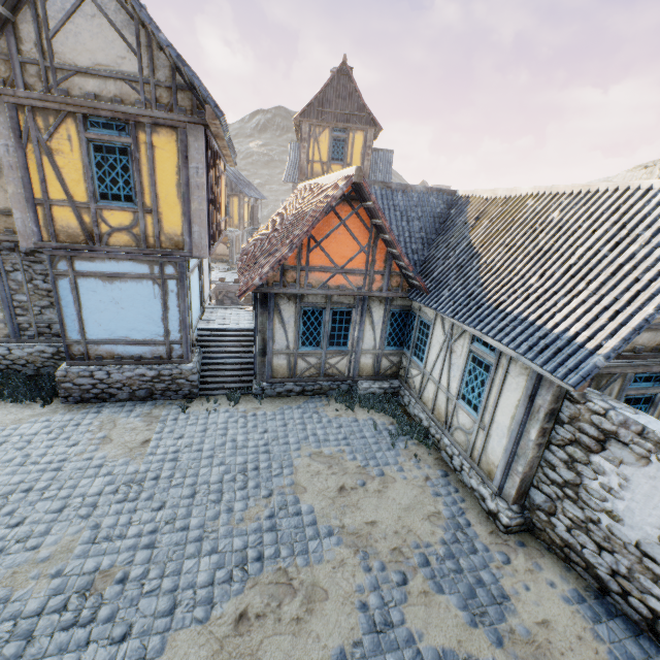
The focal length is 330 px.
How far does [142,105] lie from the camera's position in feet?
23.3

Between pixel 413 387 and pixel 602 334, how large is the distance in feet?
18.5

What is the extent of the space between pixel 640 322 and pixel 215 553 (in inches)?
288

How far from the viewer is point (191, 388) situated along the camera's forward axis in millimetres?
9375

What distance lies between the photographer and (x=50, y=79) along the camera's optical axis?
21.9 ft

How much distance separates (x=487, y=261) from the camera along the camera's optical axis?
7.91 m

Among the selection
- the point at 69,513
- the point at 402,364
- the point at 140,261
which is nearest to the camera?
the point at 69,513

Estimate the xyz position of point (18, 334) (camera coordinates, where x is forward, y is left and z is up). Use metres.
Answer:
(9.50, 8.98, -0.13)

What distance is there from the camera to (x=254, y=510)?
20.5ft

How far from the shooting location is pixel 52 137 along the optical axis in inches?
277

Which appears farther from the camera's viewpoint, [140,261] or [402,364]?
[402,364]

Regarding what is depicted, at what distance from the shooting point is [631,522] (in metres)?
4.94

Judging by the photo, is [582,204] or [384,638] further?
[582,204]

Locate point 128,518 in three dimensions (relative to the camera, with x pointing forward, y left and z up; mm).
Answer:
(5867, 3584, -3346)

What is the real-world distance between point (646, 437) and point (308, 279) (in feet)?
22.9

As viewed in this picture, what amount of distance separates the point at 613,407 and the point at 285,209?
39.4 feet

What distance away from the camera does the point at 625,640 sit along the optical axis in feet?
15.7

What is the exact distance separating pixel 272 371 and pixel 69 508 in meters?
5.31

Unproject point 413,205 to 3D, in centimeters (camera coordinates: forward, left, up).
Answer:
(1064, -268, 401)

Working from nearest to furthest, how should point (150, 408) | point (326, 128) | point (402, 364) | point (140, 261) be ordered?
point (140, 261) → point (150, 408) → point (402, 364) → point (326, 128)

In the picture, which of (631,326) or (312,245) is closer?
(631,326)

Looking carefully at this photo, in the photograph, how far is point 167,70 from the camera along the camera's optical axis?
23.1ft

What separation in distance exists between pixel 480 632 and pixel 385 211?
9.81 metres
